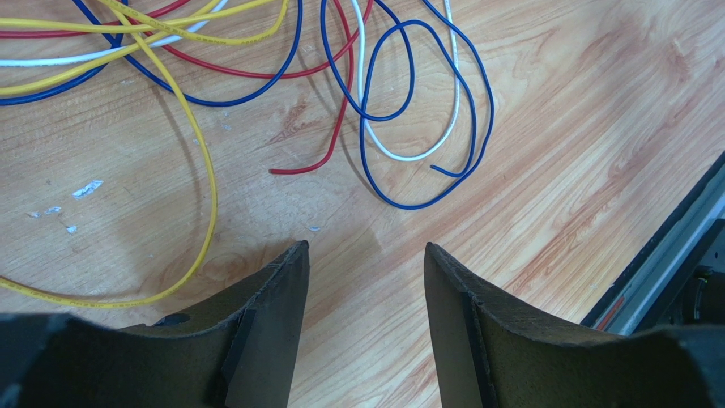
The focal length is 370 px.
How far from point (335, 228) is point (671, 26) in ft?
1.158

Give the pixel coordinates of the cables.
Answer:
(408, 110)

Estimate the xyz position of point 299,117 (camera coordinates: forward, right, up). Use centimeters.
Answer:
(15.2, -2.8, 3.7)

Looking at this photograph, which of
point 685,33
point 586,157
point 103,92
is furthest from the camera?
point 685,33

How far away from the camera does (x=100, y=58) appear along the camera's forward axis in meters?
0.109

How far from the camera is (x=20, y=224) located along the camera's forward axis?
110 millimetres

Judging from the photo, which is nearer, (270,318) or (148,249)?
(270,318)

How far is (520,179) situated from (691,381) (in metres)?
0.203

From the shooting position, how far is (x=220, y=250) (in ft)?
0.454

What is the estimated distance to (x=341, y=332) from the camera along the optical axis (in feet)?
0.539

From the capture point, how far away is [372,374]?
17.3 cm

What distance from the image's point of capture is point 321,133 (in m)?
0.158

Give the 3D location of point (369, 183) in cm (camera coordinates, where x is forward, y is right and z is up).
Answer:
(16.9, 0.1, 1.1)

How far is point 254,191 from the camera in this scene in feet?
0.473

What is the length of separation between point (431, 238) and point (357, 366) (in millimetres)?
71

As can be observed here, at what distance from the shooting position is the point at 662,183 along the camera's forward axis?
0.311 metres

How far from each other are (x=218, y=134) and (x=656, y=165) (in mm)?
341

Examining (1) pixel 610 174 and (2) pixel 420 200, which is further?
(1) pixel 610 174
